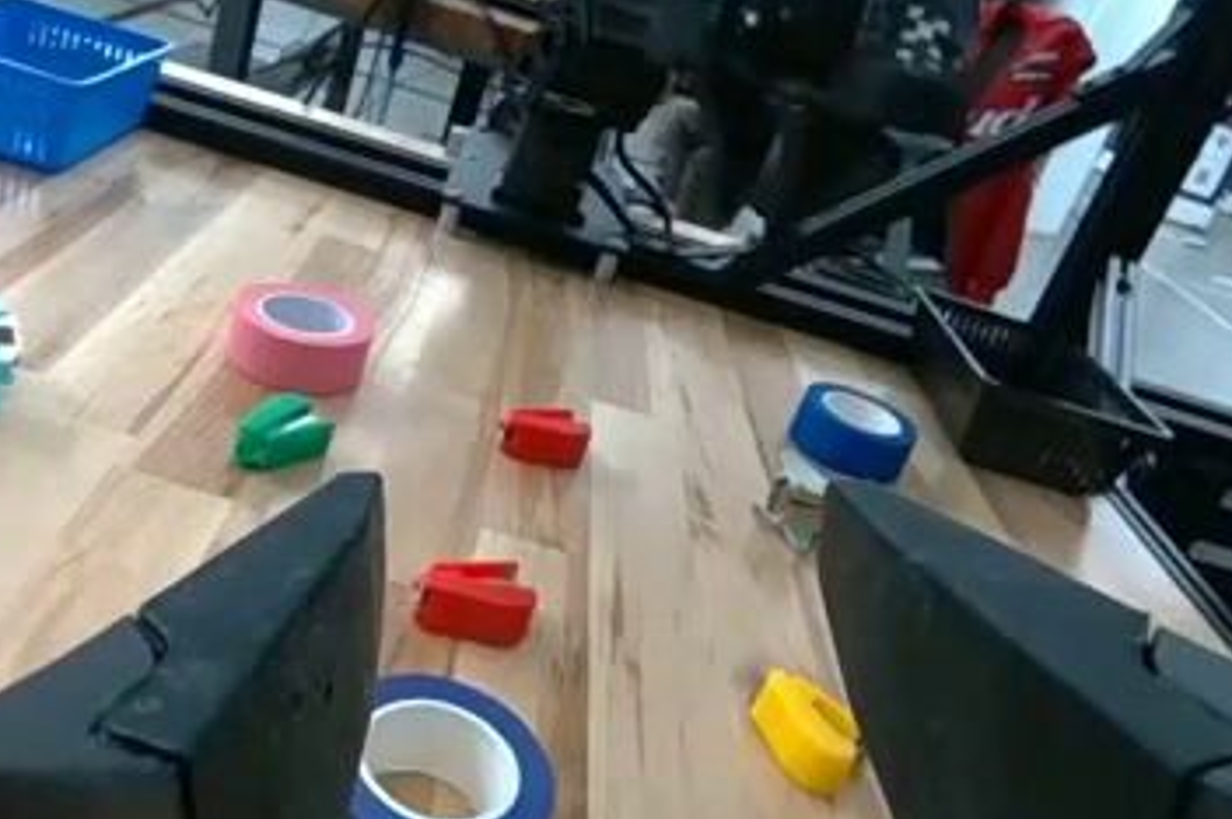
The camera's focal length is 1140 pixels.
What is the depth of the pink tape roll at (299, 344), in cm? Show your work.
Physical span ≈ 6.3 cm
Edge pixels: (229, 327), (370, 351)
Span in the image = √((370 − 229)² + (351 − 327)²) = 143 px
Depth = focal length × physical span ÷ span in the image = 1140 × 6.3 ÷ 143 = 50.2 cm
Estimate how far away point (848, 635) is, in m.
0.101
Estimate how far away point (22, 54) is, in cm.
73.7
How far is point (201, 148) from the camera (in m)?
0.783
